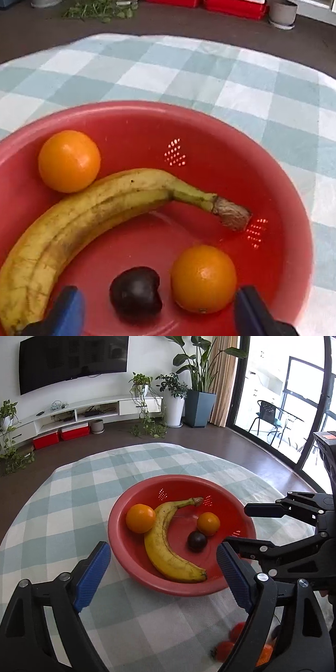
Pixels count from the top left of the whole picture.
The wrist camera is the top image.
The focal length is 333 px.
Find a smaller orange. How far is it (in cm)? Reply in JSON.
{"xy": [203, 278], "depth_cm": 16.5}
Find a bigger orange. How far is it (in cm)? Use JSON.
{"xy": [68, 160], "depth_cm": 18.7}
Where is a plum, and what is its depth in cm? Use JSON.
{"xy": [135, 296], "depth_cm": 17.0}
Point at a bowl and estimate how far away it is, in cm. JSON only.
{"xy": [287, 212], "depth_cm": 16.4}
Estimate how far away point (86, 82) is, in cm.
33.5
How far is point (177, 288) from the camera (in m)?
0.17
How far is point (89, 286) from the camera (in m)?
0.19
